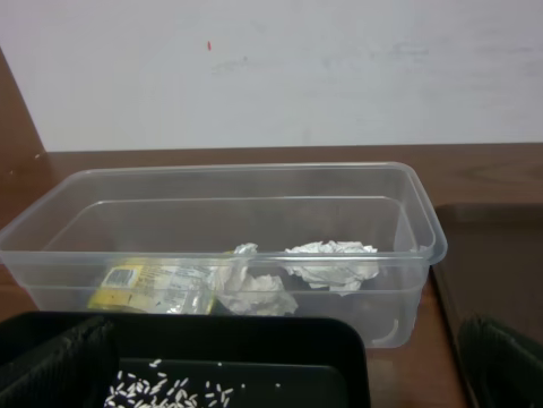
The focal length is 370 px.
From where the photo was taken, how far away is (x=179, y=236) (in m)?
0.392

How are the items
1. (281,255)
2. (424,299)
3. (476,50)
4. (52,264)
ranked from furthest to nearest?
(476,50)
(424,299)
(52,264)
(281,255)

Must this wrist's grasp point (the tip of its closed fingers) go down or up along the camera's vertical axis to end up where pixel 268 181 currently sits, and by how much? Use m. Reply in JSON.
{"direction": "up", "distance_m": 0.055}

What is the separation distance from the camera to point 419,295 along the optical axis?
0.244 metres

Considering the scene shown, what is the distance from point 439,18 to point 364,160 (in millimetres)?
219

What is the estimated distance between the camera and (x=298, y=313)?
264mm

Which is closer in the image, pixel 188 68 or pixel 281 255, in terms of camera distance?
pixel 281 255

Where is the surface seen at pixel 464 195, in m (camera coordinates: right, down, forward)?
(0.242, -0.011, 0.449)

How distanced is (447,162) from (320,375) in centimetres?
39.4

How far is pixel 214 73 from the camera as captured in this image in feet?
1.937

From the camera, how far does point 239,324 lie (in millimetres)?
263

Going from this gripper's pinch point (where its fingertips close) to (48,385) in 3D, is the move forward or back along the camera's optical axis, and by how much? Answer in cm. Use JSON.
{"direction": "back", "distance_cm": 2.2}

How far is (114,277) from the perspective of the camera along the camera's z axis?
0.869 ft

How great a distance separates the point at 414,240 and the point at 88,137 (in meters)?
0.626

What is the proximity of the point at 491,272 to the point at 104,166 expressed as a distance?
0.588 m

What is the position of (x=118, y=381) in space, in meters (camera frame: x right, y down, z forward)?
(-0.113, 0.131, 0.274)

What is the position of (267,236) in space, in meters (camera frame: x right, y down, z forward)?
(-0.003, 0.033, 0.374)

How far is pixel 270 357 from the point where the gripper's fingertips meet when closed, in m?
0.196

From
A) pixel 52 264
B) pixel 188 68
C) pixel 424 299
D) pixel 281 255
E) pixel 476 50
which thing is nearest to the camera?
pixel 281 255

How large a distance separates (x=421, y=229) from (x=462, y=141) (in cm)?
39.4

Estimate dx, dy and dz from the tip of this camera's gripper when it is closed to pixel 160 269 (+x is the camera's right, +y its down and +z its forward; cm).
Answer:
(-7.9, 1.0, 15.9)

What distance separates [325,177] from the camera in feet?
1.104

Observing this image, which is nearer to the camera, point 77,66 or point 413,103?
point 413,103

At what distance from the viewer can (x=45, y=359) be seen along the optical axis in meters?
0.073

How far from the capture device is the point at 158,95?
625 mm
